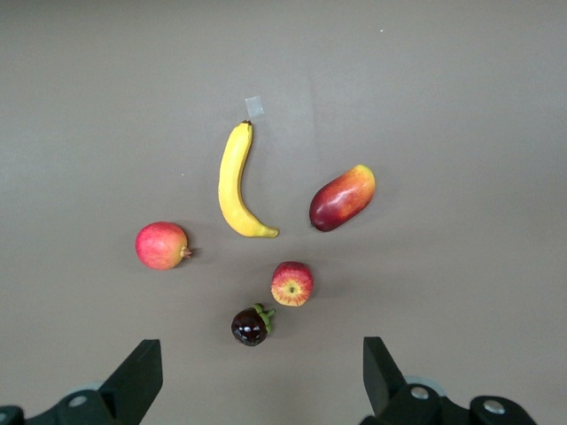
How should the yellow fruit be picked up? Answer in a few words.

Gently, around its middle

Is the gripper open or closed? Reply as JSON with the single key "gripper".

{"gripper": "open"}

What is the distance between the camera and the surface at <90, 51>? Roughly is fine. Say it as you would aloud.

fifty-five centimetres

From the camera, how far is the surface at <550, 172>? Roughly is fine. Say it as you would aloud.

fifty-four centimetres

Which is the closer of the two, the apple @ <292, 283> or the surface at <74, 401>?

the surface at <74, 401>

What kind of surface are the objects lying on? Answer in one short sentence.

They are lying on a plain, flat grey surface.

